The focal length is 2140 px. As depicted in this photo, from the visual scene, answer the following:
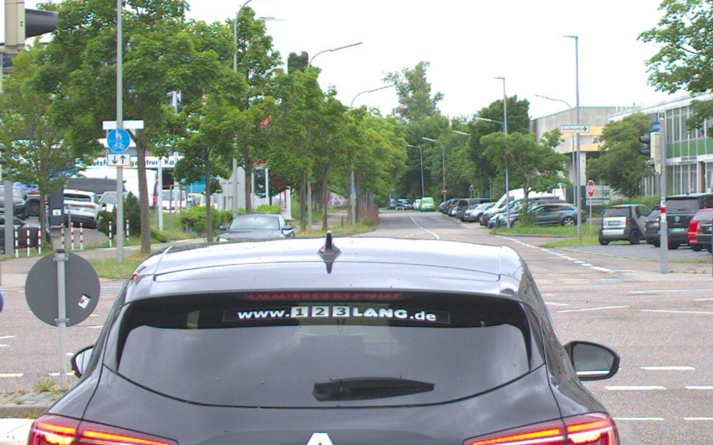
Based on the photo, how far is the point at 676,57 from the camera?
195 ft

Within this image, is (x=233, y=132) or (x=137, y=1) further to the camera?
(x=233, y=132)

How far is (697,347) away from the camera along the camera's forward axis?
75.1ft

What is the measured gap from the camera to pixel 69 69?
56285 mm

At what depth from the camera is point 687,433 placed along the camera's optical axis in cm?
1500

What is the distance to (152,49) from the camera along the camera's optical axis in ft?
181

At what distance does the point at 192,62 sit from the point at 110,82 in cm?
223

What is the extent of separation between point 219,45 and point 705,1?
12.9m

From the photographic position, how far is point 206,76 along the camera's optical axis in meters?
54.7

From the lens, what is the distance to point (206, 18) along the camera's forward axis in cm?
5821

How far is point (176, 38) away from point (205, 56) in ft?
2.83

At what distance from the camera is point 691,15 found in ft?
187

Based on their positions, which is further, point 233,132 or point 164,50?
point 233,132

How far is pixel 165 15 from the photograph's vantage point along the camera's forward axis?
187ft

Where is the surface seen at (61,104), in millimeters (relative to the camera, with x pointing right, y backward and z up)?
(-9119, -66617, 3626)

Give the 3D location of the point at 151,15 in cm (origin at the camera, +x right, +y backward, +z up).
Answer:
(-552, -5818, 554)

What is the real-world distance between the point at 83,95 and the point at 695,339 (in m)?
36.1

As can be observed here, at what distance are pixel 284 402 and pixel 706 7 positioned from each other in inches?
2059

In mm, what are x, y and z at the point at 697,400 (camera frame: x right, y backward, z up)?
(2817, -17654, -1463)

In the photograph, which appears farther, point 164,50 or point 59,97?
point 59,97

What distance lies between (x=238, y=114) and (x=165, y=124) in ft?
29.6
